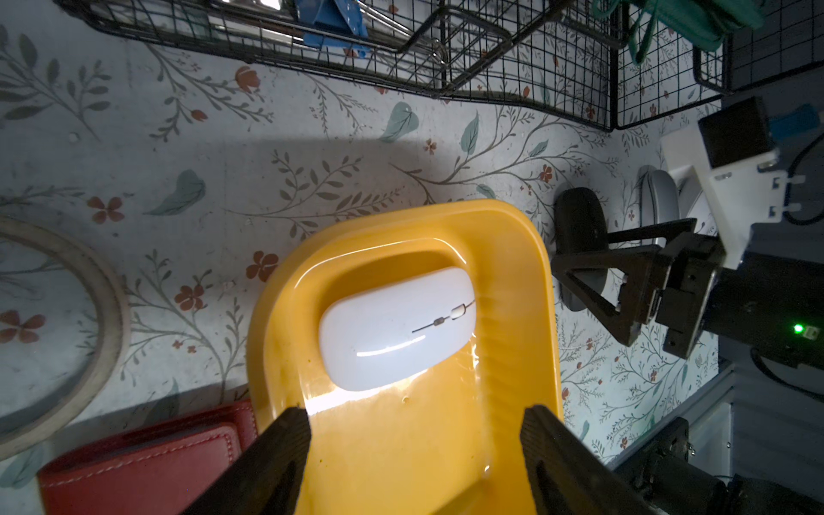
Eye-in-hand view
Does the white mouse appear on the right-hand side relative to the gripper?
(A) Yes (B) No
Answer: (B) No
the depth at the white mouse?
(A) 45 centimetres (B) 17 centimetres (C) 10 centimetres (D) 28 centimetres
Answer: (B) 17 centimetres
